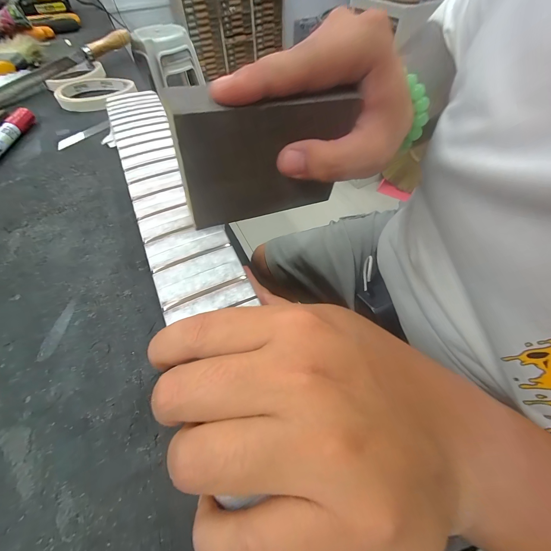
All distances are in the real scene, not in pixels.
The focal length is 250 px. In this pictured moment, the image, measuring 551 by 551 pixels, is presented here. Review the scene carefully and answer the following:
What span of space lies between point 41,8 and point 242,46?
1.738 metres

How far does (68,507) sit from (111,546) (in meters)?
0.026

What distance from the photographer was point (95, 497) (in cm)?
11.1

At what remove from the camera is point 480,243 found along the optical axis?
0.623 feet

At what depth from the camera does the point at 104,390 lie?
0.449 ft

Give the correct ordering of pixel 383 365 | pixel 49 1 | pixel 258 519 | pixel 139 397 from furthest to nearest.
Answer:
pixel 49 1 > pixel 139 397 > pixel 383 365 > pixel 258 519

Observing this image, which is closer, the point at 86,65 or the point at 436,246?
the point at 436,246

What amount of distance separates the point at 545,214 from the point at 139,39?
1.935m

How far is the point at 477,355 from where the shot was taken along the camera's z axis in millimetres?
205

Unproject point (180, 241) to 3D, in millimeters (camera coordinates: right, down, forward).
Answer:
(-59, -21, 158)

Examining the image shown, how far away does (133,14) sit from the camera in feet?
5.953

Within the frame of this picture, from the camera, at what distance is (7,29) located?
0.495 metres

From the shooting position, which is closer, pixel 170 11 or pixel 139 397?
pixel 139 397

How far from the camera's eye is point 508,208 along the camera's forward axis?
6.62 inches

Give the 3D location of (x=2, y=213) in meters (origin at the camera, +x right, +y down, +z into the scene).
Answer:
(-0.240, -0.055, 0.222)

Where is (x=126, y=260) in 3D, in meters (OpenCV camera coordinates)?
(-0.112, -0.011, 0.189)

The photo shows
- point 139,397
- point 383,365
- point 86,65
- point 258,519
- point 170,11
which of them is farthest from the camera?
point 170,11

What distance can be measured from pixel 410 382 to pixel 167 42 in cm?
191.5

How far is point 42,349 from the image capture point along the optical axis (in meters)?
0.151

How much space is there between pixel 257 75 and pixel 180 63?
180.2 centimetres

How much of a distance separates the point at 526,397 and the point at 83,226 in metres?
0.351

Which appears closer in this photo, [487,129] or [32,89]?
[487,129]

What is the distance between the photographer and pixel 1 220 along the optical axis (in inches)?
8.54
